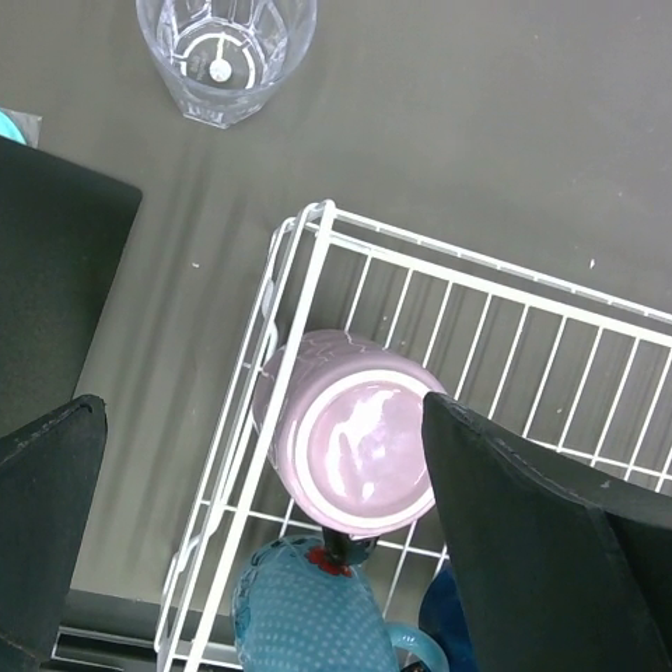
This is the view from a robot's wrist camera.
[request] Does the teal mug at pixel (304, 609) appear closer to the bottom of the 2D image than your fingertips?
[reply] Yes.
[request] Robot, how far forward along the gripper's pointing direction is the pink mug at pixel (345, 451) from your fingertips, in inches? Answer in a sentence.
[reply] The pink mug at pixel (345, 451) lies ahead of the gripper tips, along the gripper axis, by 1.3 inches.
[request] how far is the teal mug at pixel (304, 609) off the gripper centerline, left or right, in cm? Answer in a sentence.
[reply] The side-to-side move that centers the gripper on the teal mug at pixel (304, 609) is 2.1 centimeters to the right.
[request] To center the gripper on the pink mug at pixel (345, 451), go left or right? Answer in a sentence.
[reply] Aligning the TCP with the pink mug at pixel (345, 451) requires a shift to the right.
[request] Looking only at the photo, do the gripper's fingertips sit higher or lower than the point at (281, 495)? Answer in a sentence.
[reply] In the photo, the gripper's fingertips appear higher than the point at (281, 495).
